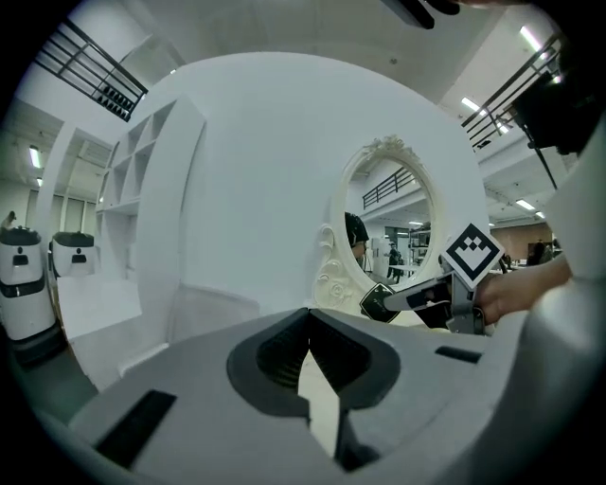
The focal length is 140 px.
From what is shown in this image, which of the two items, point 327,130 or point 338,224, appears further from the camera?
point 327,130

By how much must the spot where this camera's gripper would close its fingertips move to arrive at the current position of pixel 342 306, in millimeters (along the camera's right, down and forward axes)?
(133, 195, 390)

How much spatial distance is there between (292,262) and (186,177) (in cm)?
76.6

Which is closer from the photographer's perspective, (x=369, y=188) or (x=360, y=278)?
(x=360, y=278)

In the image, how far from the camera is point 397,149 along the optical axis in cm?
50.3

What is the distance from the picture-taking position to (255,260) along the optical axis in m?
0.60

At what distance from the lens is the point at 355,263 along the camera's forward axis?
495 mm

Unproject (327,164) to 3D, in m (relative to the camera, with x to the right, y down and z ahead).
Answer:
(0.101, -0.344, 0.596)

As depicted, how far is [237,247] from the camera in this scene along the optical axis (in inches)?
23.88

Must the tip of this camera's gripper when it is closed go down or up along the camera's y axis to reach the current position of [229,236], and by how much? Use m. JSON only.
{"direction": "up", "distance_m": 0.073}

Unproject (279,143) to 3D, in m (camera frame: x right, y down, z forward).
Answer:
(-0.123, -0.476, 0.616)

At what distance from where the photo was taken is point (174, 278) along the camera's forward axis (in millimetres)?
575

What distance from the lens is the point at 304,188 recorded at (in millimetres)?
600

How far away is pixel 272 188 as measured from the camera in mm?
610

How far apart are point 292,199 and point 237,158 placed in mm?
377

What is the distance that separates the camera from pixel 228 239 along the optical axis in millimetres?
611

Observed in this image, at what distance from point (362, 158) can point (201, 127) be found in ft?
3.23

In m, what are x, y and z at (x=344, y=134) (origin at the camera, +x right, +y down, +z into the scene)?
(0.193, -0.525, 0.594)

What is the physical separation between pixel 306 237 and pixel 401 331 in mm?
535

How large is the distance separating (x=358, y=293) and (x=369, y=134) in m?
0.74

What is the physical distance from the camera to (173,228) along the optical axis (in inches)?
22.98

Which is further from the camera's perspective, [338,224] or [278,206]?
[278,206]

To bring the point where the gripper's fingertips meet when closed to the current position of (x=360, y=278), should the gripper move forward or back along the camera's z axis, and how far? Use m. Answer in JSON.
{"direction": "forward", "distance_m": 0.383}

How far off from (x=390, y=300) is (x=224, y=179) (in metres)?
0.80

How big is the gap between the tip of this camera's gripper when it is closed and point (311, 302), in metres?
0.43
